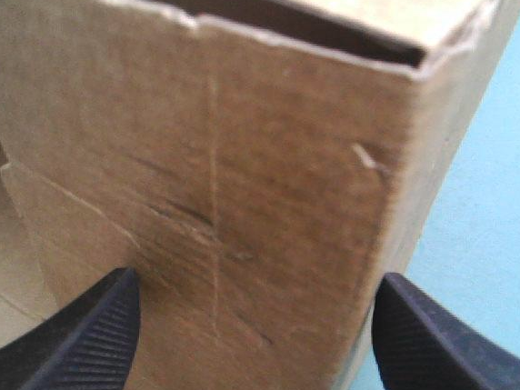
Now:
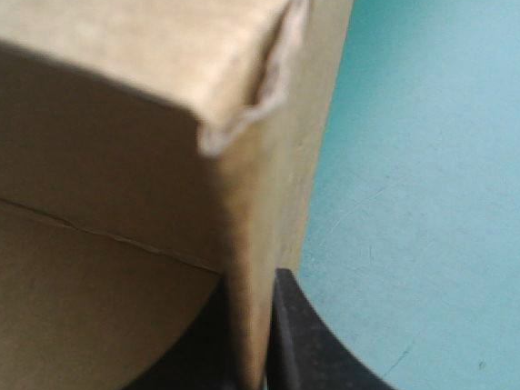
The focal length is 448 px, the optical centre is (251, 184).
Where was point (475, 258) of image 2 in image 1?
out of view
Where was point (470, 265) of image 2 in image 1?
out of view
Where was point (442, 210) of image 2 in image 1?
[497, 200]
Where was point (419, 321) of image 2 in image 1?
[472, 310]
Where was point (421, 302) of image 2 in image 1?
[474, 291]
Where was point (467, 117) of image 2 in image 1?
out of view
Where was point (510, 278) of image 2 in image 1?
out of view
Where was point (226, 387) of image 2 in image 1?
on the gripper
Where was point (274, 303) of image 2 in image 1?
on the gripper
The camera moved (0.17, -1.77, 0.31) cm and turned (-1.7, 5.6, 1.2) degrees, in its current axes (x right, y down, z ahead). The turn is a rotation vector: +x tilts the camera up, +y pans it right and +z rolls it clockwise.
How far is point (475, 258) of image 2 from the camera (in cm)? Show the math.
Same point in image 1: out of view, so can't triangulate
Depth by eye ≈ 26.3 cm
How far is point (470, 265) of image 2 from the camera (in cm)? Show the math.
Same point in image 1: out of view, so can't triangulate
Depth by eye ≈ 26.1 cm
